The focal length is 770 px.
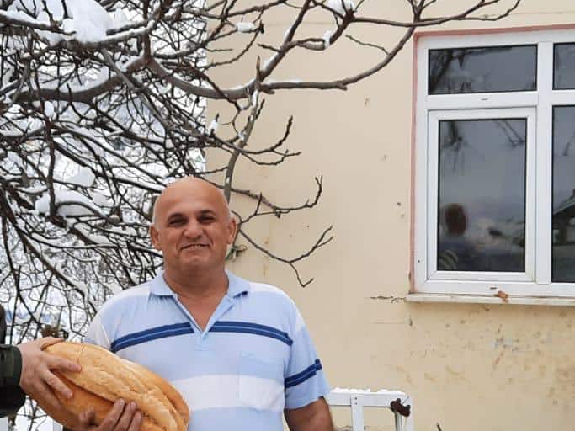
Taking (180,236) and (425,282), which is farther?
(425,282)

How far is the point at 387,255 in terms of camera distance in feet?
15.3

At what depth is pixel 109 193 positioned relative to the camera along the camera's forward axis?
4628 mm

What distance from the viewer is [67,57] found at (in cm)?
401

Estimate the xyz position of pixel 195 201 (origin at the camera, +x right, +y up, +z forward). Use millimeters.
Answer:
(-261, 39, 2181)

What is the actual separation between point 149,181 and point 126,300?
91.6 inches

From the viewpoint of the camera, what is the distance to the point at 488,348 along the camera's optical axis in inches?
177

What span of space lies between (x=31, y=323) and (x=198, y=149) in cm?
141

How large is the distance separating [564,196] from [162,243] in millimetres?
3105

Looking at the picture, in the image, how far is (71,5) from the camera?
344 centimetres

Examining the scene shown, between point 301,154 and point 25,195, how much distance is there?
164cm

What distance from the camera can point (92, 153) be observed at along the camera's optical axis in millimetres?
4099

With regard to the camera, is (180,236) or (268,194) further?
(268,194)

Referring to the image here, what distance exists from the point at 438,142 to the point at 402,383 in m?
1.48

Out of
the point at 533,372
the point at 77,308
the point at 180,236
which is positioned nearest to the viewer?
the point at 180,236

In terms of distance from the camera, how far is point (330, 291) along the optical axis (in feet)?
15.5

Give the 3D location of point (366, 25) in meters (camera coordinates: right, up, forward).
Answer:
(0.49, 1.17, 4.75)

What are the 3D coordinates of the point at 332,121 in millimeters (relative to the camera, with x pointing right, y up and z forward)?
(272, 575, 4727)

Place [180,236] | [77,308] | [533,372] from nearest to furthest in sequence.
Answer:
[180,236], [533,372], [77,308]

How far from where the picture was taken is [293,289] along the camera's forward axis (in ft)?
15.8

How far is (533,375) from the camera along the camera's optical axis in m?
4.42

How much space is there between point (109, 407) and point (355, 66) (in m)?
3.30
